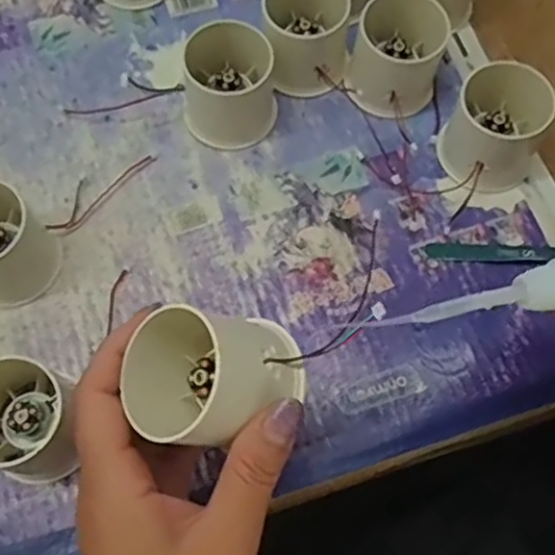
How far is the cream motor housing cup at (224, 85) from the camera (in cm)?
38.5
